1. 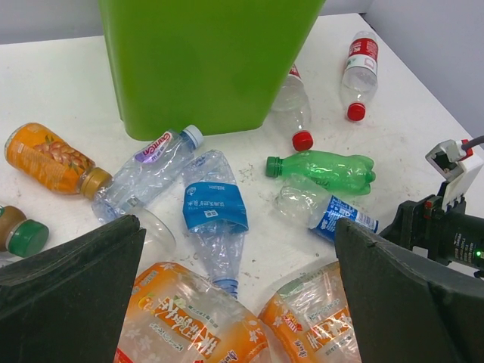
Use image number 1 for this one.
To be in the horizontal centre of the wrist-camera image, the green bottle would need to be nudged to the left.
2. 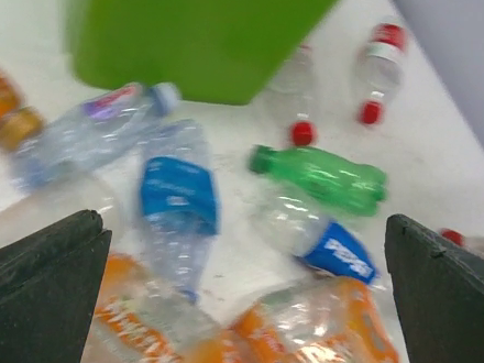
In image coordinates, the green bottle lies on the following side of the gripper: right.
